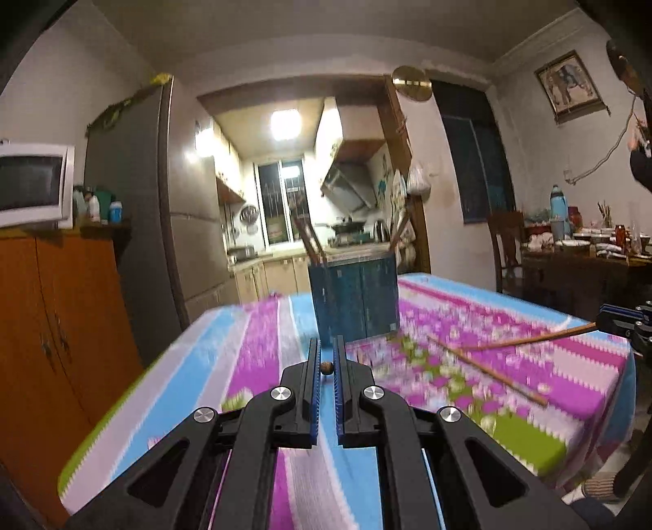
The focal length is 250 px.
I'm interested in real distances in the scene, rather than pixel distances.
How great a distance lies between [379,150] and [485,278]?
4.677 feet

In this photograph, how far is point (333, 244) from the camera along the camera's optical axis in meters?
2.56

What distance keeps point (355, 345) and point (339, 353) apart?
0.982 ft

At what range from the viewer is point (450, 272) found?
166.2cm

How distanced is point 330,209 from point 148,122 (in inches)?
117.43

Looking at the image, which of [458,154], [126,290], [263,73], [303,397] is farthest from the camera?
[458,154]

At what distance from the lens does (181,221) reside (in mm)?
891

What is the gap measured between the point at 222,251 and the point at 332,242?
1492 millimetres

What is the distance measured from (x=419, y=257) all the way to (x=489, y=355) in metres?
1.50

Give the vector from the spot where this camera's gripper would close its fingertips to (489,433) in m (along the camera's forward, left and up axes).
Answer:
(0.023, -0.145, -0.102)

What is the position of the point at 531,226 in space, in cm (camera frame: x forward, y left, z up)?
(152.4, -171.2, 42.5)

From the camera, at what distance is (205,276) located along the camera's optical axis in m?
1.07

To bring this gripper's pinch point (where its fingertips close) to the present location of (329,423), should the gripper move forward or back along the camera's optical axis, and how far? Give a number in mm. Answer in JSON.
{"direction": "forward", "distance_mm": 92}

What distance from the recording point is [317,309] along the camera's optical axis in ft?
1.32

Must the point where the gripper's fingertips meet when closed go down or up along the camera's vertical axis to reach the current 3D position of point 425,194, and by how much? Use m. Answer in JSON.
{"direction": "up", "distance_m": 0.607}

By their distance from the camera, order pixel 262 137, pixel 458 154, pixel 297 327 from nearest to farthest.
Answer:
pixel 297 327 → pixel 458 154 → pixel 262 137

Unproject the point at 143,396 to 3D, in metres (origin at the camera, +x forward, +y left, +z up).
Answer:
(0.275, 0.275, -0.178)

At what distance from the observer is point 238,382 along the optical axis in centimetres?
32.0

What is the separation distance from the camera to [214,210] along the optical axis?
4.149 feet

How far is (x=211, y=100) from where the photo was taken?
52.91 inches

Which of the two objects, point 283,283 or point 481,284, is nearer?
point 481,284

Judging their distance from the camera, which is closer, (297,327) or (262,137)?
(297,327)

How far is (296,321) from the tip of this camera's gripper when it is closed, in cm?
44.1

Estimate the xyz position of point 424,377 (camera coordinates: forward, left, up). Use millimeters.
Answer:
(270, -119, -120)

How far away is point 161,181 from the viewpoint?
0.78 m

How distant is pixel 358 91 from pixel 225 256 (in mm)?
1606

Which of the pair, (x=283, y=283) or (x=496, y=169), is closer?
(x=496, y=169)
